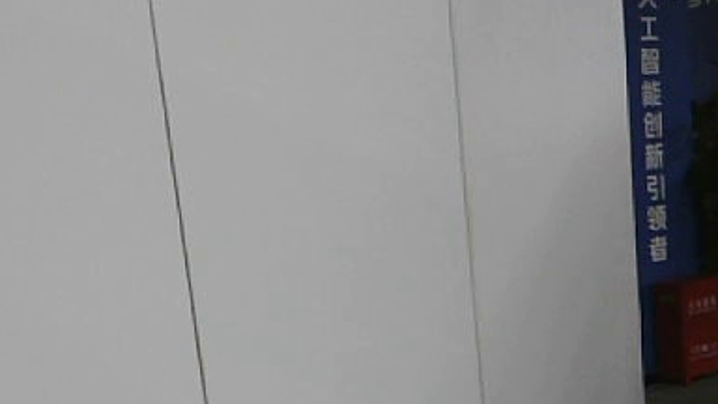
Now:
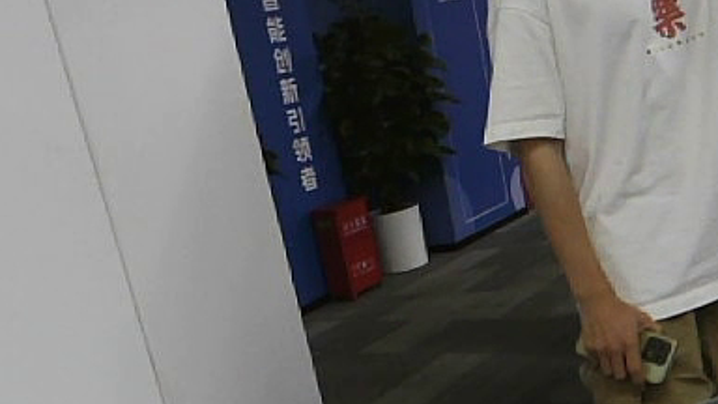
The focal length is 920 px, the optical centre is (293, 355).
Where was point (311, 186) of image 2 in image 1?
[659, 256]
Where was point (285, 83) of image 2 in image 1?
[651, 148]
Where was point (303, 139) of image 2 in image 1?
[660, 207]
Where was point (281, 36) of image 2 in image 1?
[656, 100]
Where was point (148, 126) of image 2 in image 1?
[525, 190]
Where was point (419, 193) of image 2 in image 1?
out of view
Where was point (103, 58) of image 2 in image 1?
[495, 122]
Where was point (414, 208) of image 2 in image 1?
out of view
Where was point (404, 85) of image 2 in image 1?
out of view
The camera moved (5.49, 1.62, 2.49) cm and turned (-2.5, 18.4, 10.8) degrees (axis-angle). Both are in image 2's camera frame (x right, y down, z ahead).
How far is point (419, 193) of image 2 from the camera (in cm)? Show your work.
Match in image 1: out of view, so can't triangulate
Depth by eye: about 678.4 cm
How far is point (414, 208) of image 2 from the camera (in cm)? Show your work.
Match in image 1: out of view, so can't triangulate
Depth by eye: about 646.4 cm
